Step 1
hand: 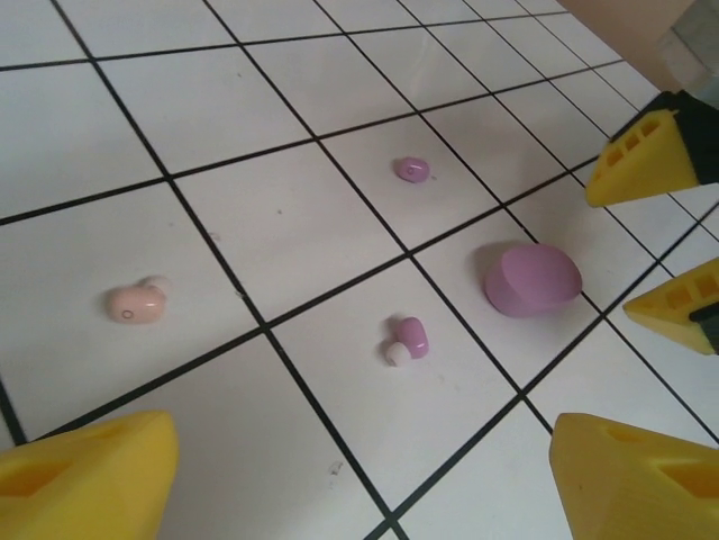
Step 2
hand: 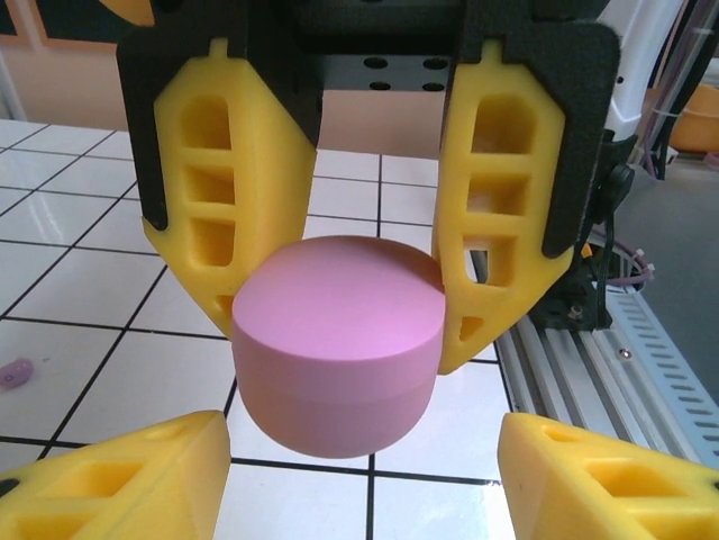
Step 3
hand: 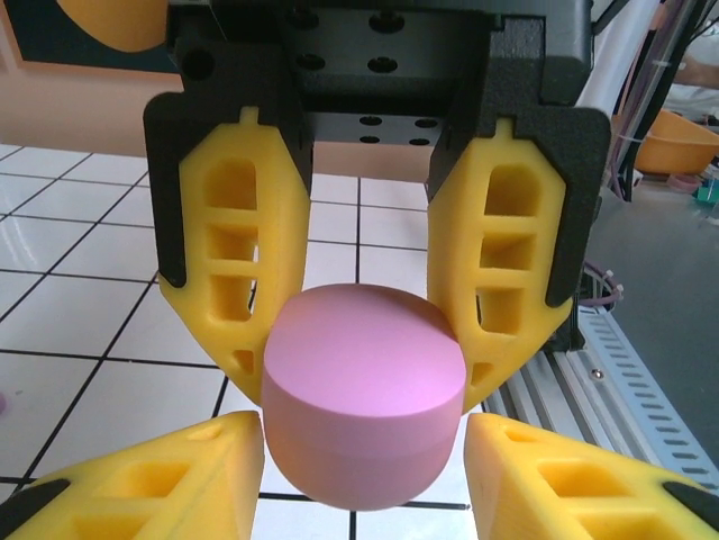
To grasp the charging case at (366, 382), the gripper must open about 3.6 cm.
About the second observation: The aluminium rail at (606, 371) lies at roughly 35.2 cm from the camera.
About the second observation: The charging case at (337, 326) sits 7.4 cm from the camera.
